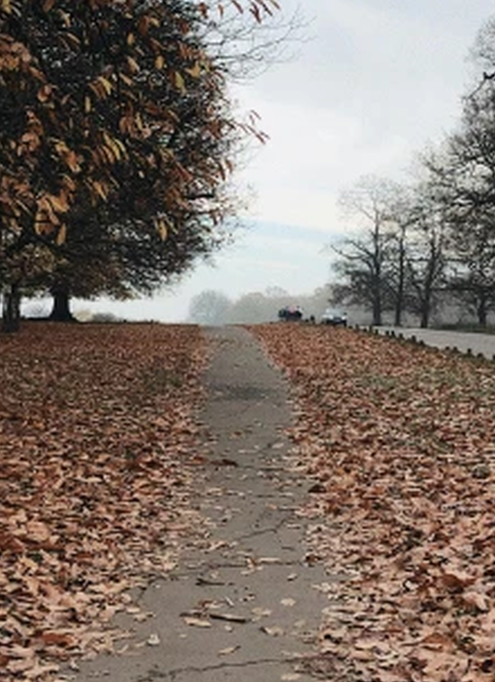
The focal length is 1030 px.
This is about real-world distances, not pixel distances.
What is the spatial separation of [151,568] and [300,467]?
14.1 feet

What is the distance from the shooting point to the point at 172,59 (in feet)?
32.4

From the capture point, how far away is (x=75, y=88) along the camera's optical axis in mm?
10495

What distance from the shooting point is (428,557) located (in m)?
7.69

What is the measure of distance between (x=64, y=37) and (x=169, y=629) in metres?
5.63

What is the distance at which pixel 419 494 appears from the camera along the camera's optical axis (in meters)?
9.90

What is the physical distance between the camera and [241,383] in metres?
20.9

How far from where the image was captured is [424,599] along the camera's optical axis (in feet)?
22.0

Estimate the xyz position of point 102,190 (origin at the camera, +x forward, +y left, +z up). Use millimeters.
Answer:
(8553, 1212, 1265)

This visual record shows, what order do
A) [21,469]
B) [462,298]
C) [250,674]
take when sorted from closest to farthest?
[250,674] < [21,469] < [462,298]

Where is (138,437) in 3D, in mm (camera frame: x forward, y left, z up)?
(13039, 1359, -1184)

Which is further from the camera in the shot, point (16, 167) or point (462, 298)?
point (462, 298)

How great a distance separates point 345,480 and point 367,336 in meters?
28.4

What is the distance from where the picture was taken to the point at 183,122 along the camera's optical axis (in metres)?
11.6

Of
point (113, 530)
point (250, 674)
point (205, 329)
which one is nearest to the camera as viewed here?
point (250, 674)

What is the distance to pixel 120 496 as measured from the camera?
9.81 meters

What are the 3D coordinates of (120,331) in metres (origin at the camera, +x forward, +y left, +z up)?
(39.93, 4.89, 0.40)

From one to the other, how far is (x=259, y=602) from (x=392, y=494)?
11.2 feet

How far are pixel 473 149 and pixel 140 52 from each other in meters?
31.7

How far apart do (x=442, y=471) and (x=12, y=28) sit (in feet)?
19.9

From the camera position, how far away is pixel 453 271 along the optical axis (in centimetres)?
7205

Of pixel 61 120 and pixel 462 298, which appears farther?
pixel 462 298

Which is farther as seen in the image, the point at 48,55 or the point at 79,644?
the point at 48,55
